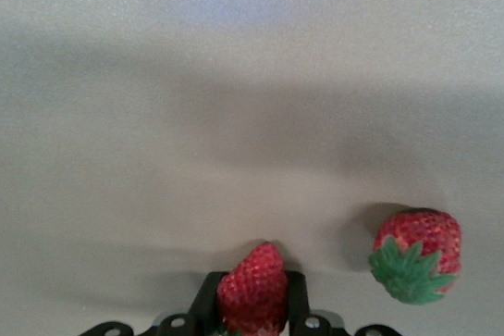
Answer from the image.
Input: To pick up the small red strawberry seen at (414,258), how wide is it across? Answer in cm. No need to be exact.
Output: 3 centimeters.
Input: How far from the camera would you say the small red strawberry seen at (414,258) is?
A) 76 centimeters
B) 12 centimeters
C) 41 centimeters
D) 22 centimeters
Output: B)
